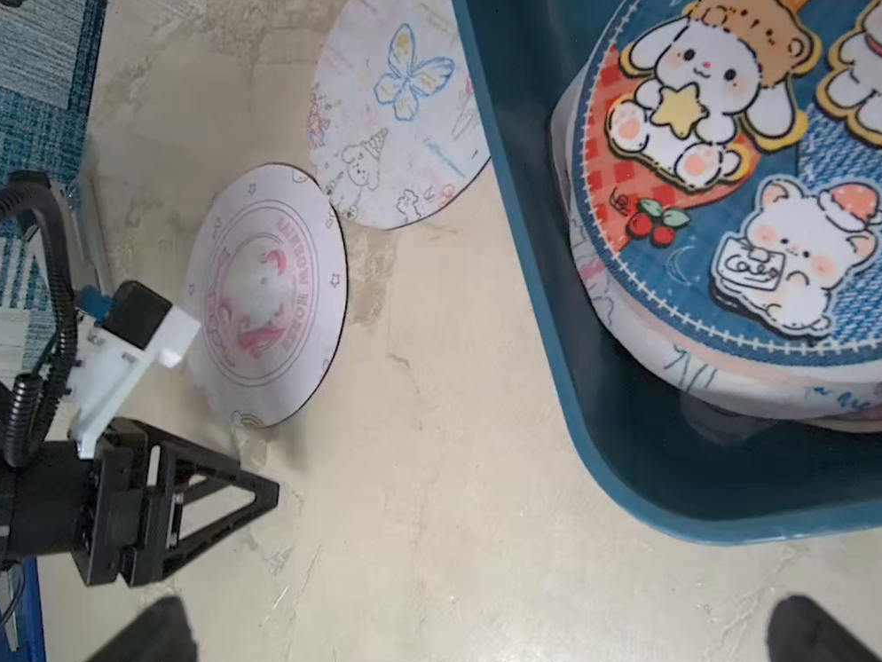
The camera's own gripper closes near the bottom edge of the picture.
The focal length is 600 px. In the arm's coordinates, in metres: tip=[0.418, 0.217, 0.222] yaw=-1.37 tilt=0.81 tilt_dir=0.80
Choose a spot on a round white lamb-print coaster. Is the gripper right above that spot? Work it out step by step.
Round white lamb-print coaster: pixel (394, 117)
Going straight down, the gripper lands at: (680, 523)
Offset right in the picture ≈ -0.186 m
Offset up in the picture ≈ 0.214 m
Picture right, in the arm's axes = (cos(yaw), sin(yaw)) = (cos(-1.37), sin(-1.37)) = (0.199, -0.980)
Picture up, in the arm's axes = (-sin(yaw), cos(yaw)) = (0.980, 0.199)
Move = offset right × picture right + offset up × picture up = -0.186 × (0.199, -0.980) + 0.214 × (0.980, 0.199) = (0.173, 0.225) m
New position = tip + move = (0.418, 0.217) + (0.173, 0.225) = (0.591, 0.442) m
Length of the move = √(0.173² + 0.225²) = 0.284 m
Lined up (within 0.02 m)? 0.284 ≥ 0.02, so no
